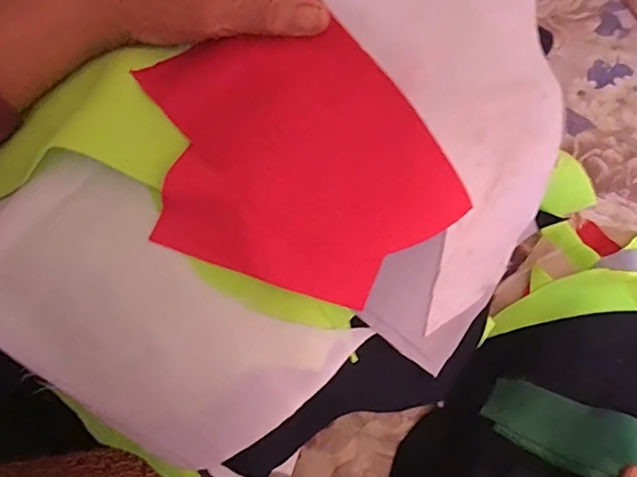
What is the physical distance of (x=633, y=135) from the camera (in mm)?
588

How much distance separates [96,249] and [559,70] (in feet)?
2.005

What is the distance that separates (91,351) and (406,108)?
0.609 feet

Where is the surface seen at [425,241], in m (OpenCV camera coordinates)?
(0.049, 0.001, 0.233)

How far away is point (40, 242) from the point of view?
0.766 feet

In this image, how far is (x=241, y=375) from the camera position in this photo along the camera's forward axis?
8.82 inches

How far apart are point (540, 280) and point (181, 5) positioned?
41.4cm

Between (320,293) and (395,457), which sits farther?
(395,457)

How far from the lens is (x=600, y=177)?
1.838 ft

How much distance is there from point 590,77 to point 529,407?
1.395 ft

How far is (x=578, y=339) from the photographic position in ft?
1.527

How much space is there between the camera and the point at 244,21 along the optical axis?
24.4cm

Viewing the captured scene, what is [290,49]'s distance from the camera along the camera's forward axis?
0.249 meters

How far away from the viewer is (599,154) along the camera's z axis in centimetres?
57.3

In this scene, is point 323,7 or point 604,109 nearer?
point 323,7

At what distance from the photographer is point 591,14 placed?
66.6cm

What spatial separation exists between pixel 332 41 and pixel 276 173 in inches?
2.82

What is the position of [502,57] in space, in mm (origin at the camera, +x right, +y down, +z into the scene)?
(89, -88, 245)

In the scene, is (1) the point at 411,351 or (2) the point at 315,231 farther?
(1) the point at 411,351

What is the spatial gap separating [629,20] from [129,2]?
671 millimetres

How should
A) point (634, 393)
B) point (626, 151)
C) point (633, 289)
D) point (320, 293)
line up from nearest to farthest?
1. point (320, 293)
2. point (634, 393)
3. point (633, 289)
4. point (626, 151)

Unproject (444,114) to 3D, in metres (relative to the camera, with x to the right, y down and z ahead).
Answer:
(0.059, -0.058, 0.237)

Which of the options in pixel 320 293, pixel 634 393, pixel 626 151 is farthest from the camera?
pixel 626 151
